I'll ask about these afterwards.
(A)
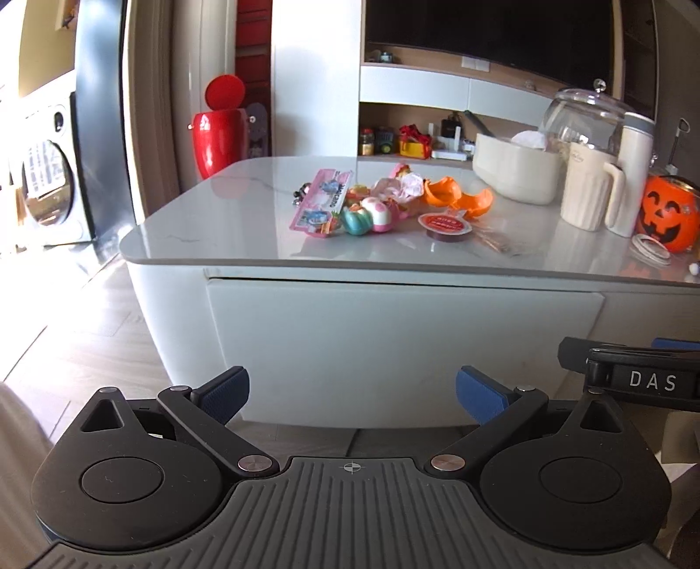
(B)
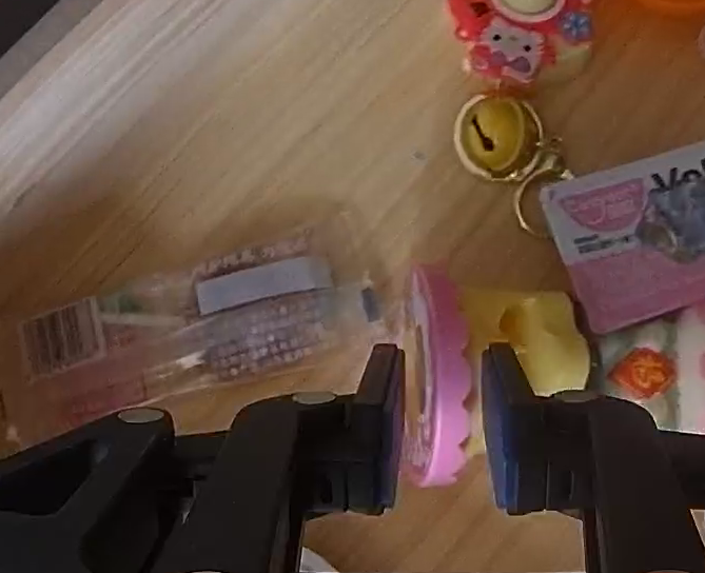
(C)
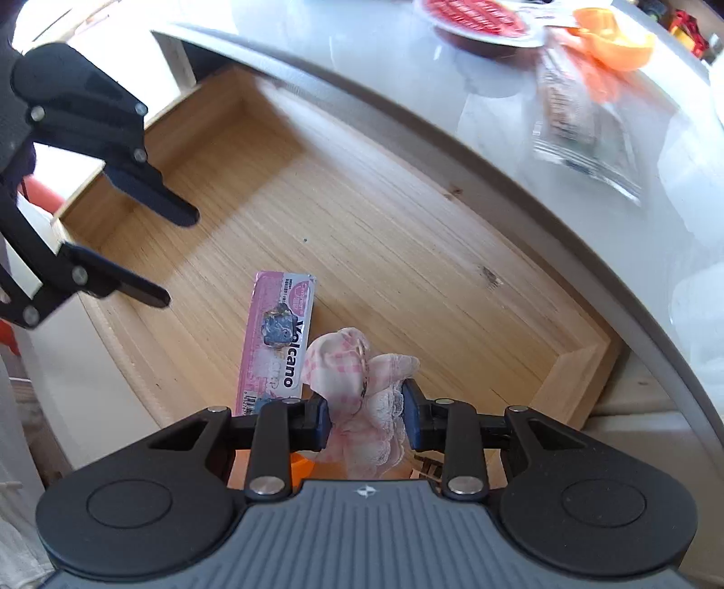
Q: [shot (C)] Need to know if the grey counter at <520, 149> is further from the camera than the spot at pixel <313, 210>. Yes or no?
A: no
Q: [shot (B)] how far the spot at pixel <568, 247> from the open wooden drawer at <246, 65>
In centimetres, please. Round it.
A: approximately 12 cm
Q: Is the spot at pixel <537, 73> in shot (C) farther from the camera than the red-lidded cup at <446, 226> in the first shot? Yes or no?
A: no
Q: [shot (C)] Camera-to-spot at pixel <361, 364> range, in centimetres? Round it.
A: approximately 12 cm
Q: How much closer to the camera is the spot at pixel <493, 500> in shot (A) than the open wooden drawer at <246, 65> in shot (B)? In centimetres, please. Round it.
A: 20 cm
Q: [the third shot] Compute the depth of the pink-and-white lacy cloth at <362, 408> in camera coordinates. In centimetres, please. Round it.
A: approximately 12 cm
